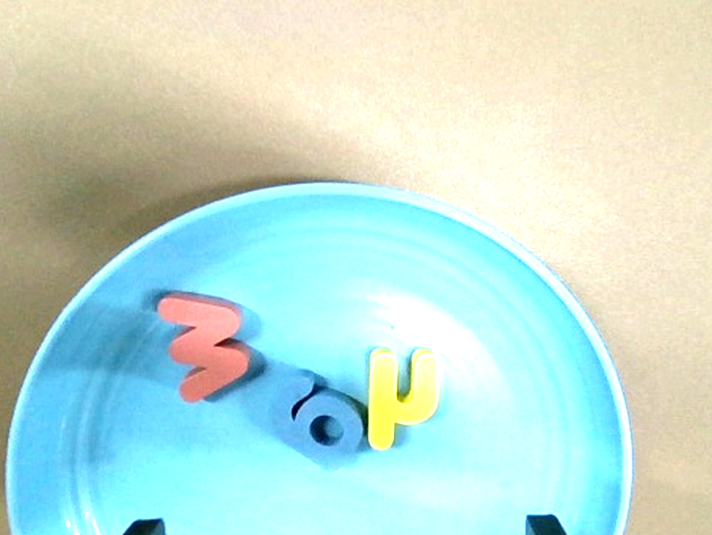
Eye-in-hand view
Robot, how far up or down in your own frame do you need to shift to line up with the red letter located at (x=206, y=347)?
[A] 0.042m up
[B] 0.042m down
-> A
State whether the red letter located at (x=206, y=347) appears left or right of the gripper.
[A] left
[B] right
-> A
